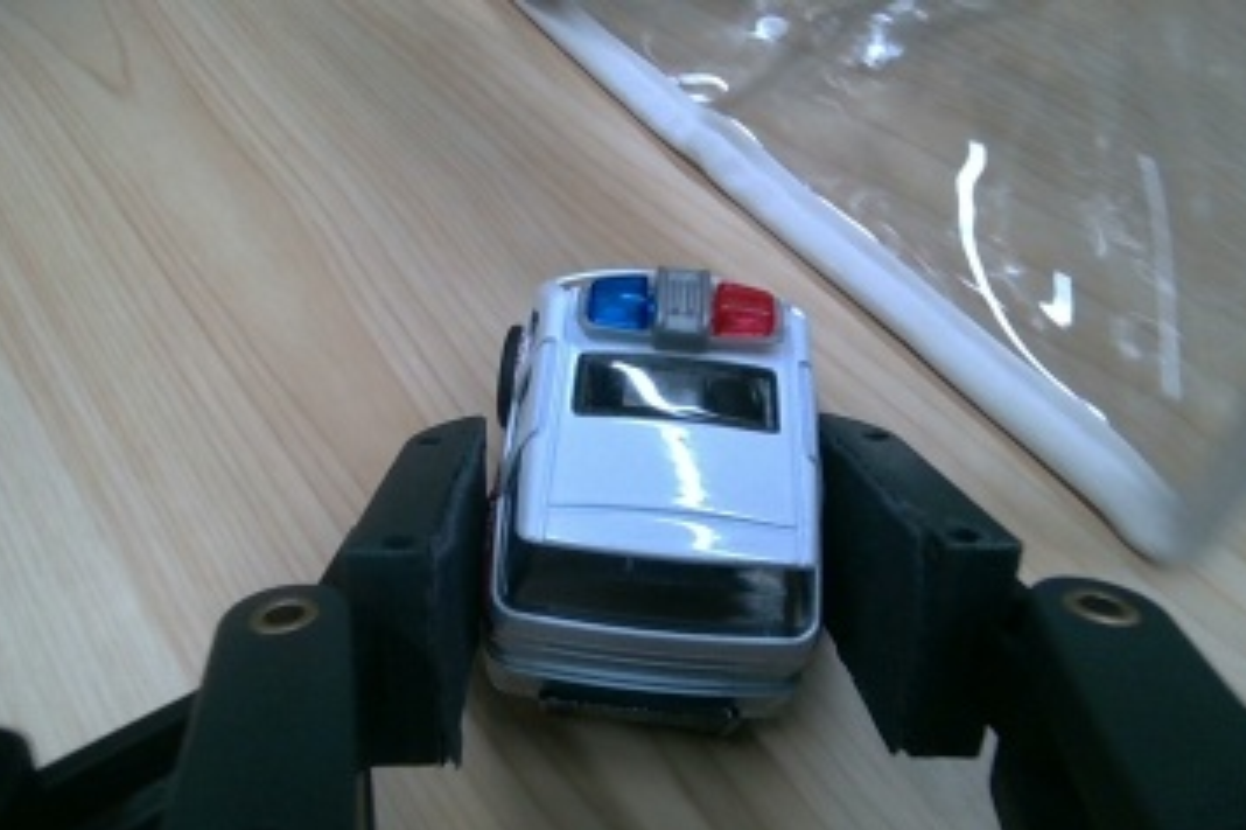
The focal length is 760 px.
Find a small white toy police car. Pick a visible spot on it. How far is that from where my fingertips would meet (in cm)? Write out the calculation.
Where the fingertips would meet: at (643, 464), depth ~ 11.2 cm
Small white toy police car: at (652, 579), depth ~ 7.6 cm
Ahead = object depth - fingertip depth = 7.6 - 11.2 = -3.6 cm
Right of the fingertips ~ -0.2 cm
Down from the fingertips ~ 0.9 cm
Total distance = sqrt(ahead**2 + right**2 + down**2) = sqrt((-3.6)**2 + (-0.2)**2 + 0.9**2) = 3.7 cm
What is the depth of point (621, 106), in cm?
16.2
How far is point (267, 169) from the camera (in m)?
0.150
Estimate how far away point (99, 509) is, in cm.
11.2
